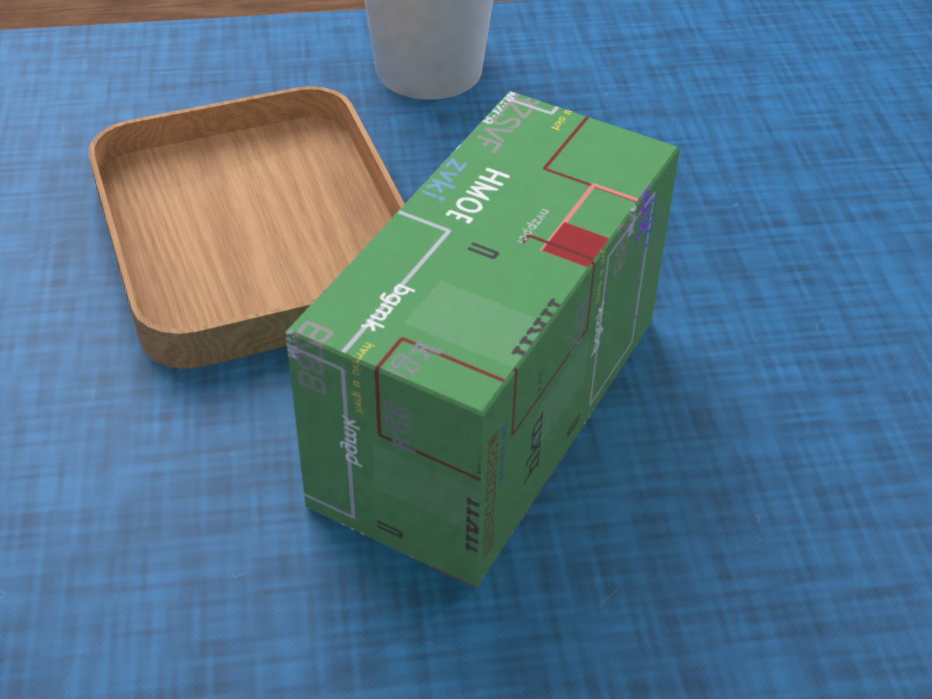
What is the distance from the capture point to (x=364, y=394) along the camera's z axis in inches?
13.89

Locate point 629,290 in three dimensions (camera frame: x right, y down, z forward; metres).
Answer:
(0.052, -0.019, 0.421)

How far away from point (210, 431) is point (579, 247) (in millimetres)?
138

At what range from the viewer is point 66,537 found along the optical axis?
0.399 m

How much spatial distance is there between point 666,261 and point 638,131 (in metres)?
0.080

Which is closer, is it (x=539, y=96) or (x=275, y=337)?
(x=275, y=337)

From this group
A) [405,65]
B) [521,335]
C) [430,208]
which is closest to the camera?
[521,335]

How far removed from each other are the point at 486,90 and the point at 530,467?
0.225 m

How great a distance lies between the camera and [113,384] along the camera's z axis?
1.451ft

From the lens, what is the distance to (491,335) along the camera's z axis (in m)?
0.352

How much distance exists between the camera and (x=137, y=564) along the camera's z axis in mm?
392

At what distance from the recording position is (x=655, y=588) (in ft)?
1.277

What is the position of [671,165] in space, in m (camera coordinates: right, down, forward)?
(0.064, -0.057, 0.410)

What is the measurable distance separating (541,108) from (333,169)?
123 millimetres

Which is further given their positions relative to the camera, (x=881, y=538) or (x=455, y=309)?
(x=881, y=538)

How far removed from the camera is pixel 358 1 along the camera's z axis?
232.3cm

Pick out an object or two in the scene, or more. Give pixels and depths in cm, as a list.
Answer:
- tray (237,217): 49.9 cm

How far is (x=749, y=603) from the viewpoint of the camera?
38.6cm
